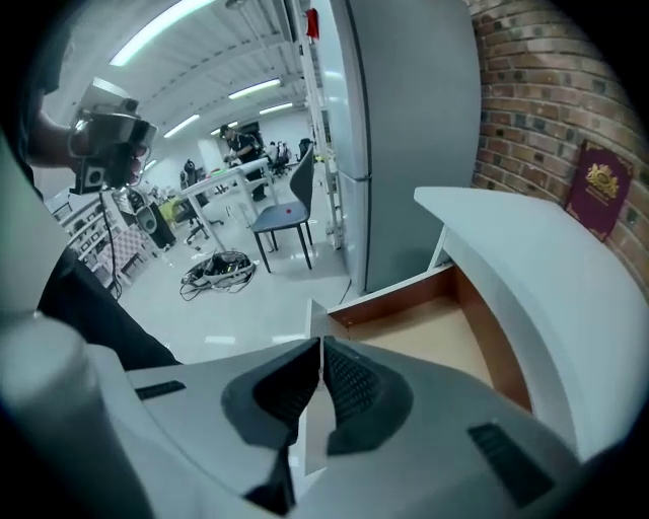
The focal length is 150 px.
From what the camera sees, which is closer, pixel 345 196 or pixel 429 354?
pixel 429 354

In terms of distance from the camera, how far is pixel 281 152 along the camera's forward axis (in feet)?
12.28

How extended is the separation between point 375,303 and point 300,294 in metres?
0.76

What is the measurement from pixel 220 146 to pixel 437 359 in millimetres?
6041

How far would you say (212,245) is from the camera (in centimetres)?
173.0

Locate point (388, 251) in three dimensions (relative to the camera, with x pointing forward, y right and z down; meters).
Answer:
(0.690, 0.309, -0.042)

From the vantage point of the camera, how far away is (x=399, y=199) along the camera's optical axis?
51.9cm

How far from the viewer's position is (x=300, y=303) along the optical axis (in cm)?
95.8

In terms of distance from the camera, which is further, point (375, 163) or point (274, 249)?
point (274, 249)

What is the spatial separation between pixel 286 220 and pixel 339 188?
374mm

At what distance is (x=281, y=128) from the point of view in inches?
141.86

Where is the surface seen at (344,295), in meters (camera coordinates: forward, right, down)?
(0.955, 0.131, 0.222)

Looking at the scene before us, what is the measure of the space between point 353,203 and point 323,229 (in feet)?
3.20

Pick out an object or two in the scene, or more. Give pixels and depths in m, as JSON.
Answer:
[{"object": "drawer", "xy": [437, 325], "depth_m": 0.260}]

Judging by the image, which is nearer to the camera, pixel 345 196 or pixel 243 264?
pixel 345 196

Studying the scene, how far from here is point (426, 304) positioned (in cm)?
30.1

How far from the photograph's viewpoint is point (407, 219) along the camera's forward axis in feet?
1.90

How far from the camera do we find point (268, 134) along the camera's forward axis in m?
3.70
